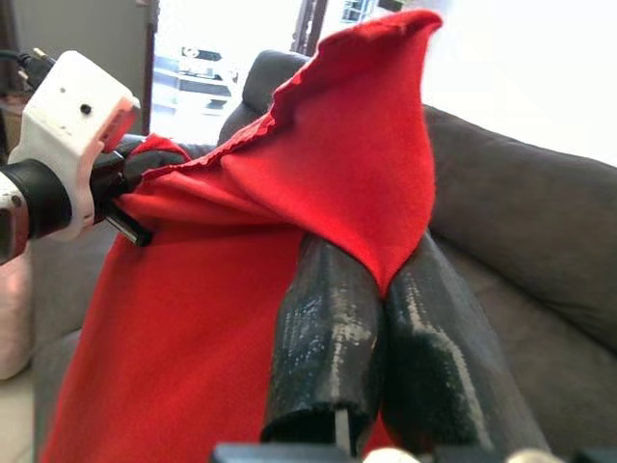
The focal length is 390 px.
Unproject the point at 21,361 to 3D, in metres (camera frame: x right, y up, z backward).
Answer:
(-0.619, -0.292, -0.837)

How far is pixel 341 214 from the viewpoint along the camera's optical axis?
0.235 ft

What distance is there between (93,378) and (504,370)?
0.238 m

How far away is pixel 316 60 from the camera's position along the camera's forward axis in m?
0.073

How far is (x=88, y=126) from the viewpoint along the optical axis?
0.230 m

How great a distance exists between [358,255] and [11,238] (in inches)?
9.67

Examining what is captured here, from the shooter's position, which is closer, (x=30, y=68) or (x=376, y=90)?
(x=376, y=90)

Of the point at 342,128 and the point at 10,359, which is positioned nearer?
the point at 342,128

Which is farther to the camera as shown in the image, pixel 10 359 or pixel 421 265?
pixel 10 359

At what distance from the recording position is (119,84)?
9.17 inches

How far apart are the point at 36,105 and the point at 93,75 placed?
3.9cm

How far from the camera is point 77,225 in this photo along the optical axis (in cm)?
26.3

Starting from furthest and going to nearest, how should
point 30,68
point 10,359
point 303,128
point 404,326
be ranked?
point 10,359 > point 30,68 > point 303,128 > point 404,326

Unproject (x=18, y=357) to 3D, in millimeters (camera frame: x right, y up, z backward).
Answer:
(-624, -284, -835)

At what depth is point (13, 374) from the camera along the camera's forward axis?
2.761 ft

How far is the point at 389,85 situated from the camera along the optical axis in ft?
0.222

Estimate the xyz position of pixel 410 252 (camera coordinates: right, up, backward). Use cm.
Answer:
(1.7, -0.4, -6.4)

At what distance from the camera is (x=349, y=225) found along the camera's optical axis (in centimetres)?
6.9

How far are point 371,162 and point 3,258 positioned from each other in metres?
0.252

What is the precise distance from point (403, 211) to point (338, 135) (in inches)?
0.82

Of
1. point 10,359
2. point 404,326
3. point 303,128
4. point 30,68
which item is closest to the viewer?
point 404,326

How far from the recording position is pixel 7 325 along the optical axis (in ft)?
2.782

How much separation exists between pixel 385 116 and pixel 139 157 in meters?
0.251
